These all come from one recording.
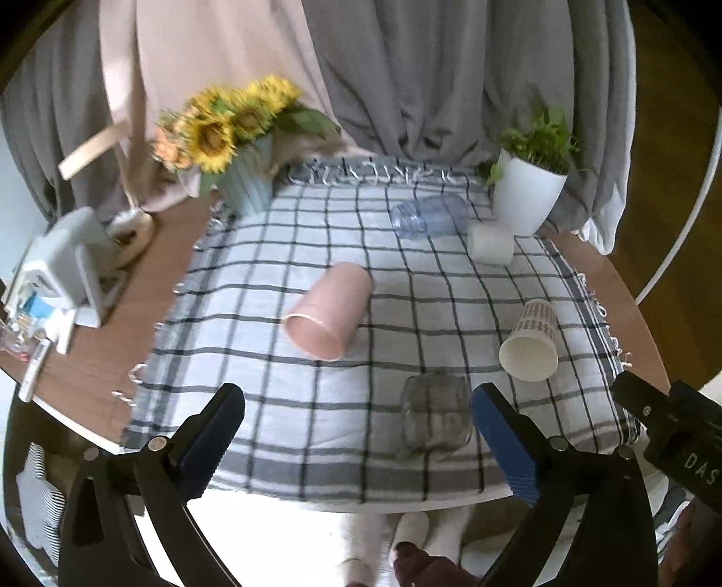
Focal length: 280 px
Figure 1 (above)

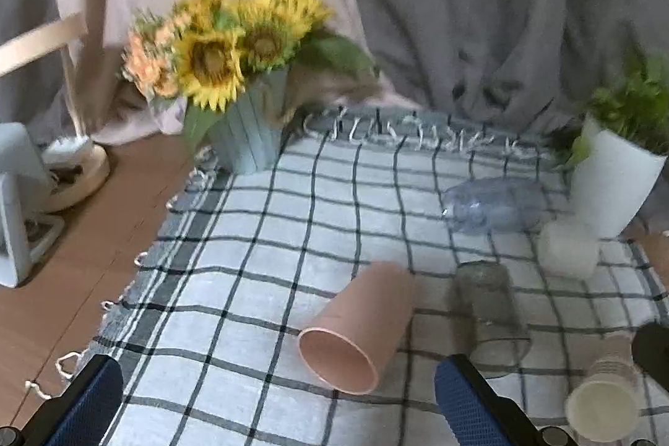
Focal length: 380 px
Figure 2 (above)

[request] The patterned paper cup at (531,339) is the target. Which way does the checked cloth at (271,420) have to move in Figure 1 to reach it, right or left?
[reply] right
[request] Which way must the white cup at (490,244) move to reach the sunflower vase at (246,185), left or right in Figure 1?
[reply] left
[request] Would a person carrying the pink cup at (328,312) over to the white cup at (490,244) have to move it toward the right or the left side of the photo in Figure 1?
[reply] right
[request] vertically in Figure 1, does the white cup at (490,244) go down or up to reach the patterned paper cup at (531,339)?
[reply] down
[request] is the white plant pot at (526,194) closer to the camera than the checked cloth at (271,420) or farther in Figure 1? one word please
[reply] farther
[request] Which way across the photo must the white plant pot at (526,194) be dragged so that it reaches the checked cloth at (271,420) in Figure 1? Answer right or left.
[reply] left
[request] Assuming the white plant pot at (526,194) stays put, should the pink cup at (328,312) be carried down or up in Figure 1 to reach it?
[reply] up
